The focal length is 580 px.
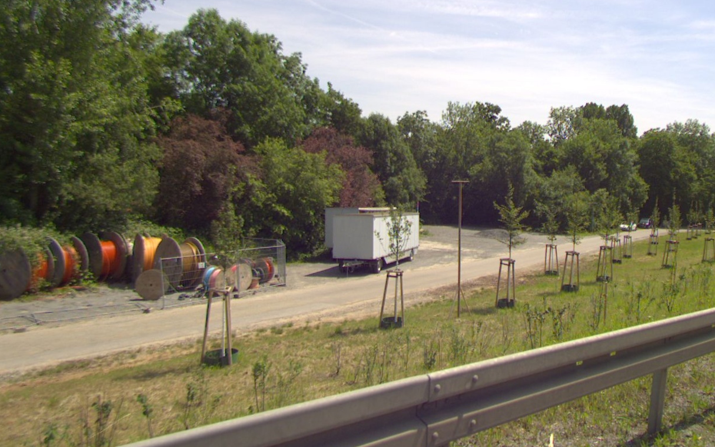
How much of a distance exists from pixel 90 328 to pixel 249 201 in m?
19.5

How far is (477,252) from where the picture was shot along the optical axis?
153 ft

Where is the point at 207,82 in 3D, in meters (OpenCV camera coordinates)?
(-11.58, -10.60, 47.04)

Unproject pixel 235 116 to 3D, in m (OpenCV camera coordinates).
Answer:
(-9.05, -7.80, 45.23)

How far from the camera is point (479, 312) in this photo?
21.1 m

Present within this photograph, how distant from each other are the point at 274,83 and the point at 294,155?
24.4ft

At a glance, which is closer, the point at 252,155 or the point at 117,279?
the point at 117,279

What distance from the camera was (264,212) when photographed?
130 feet

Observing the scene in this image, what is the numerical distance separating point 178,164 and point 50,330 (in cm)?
1816

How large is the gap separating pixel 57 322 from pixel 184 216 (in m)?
20.1

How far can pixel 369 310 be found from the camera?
23671 mm

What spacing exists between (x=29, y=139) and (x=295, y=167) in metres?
15.1

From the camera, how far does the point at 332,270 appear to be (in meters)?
35.2

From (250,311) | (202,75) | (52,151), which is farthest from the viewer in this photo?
(202,75)

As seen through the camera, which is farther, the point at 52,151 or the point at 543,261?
the point at 543,261

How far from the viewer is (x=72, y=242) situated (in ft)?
91.9

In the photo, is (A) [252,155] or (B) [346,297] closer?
(B) [346,297]

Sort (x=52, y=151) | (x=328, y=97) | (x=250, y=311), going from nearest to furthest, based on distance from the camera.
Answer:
1. (x=250, y=311)
2. (x=52, y=151)
3. (x=328, y=97)

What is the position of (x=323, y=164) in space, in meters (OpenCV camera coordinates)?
(-2.26, -3.94, 41.21)

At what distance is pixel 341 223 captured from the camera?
33312 mm

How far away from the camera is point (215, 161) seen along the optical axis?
37.5 metres

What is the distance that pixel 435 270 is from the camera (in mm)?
35121

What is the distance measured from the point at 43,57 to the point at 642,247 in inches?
2076
